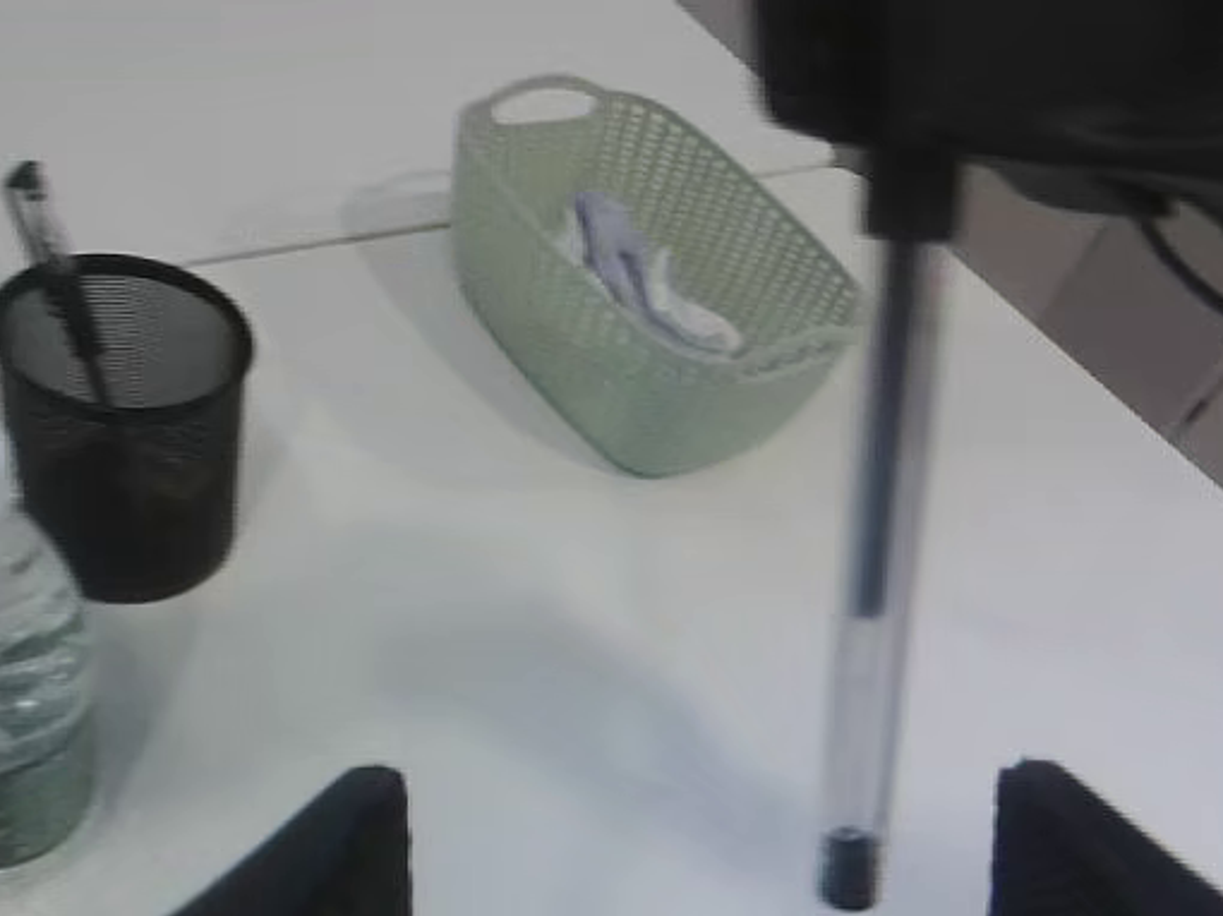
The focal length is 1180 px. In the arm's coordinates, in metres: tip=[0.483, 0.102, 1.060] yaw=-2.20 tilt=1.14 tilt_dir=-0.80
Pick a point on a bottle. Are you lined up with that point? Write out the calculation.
Bottle: pixel (1, 634)
Where the gripper would land if it went straight down: below the image
Offset right in the image ≈ -0.118 m
Offset up in the image ≈ 0.119 m
Image right, in the arm's axes = (cos(yaw), sin(yaw)) = (cos(-2.20), sin(-2.20)) = (-0.589, -0.808)
Image up, in the arm's axes = (-sin(yaw), cos(yaw)) = (0.808, -0.589)
Move = offset right · image right + offset up · image up = -0.118 · (-0.589, -0.808) + 0.119 · (0.808, -0.589) = (0.166, 0.025) m
New position = tip + move = (0.483, 0.102) + (0.166, 0.025) = (0.649, 0.127) m
Distance to move = √(0.166² + 0.025²) = 0.168 m
Lined up (within 0.02 m)? 0.168 ≥ 0.02, so no
